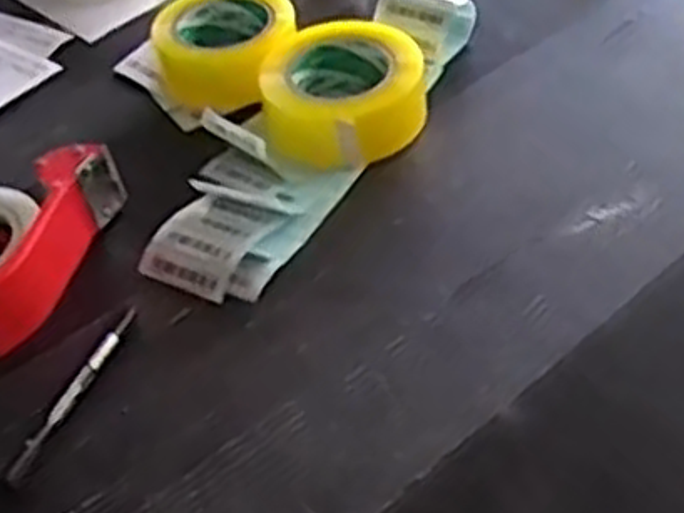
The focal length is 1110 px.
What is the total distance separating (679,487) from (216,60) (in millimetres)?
494

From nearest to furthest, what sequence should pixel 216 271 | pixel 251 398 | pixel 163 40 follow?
pixel 251 398 → pixel 216 271 → pixel 163 40

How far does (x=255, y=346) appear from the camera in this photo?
0.72 m

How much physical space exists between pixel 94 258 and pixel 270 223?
126mm

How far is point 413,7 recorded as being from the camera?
2.979 feet

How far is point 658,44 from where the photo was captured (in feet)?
2.95

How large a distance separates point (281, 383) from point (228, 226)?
14.5 centimetres

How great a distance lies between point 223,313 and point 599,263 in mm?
253

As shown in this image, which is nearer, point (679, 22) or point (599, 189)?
point (599, 189)

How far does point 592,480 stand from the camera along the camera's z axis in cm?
60.5

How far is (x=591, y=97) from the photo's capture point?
845 mm

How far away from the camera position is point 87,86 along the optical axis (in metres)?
0.94

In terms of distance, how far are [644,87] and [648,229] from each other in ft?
0.52

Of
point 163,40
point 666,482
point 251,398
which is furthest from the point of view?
point 163,40

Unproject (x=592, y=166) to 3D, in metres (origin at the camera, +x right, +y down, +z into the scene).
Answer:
(0.181, -0.065, 0.790)

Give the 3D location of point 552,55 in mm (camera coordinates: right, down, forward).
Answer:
(174, -165, 899)

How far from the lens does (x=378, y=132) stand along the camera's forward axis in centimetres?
82.0

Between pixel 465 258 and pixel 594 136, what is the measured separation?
152 millimetres

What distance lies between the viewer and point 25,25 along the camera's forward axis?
103.0cm

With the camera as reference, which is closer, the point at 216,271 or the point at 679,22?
the point at 216,271

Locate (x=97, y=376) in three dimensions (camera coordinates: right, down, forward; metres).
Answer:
(-0.153, 0.075, 0.704)

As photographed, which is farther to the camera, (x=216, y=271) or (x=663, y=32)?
(x=663, y=32)

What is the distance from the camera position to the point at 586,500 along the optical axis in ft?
1.97
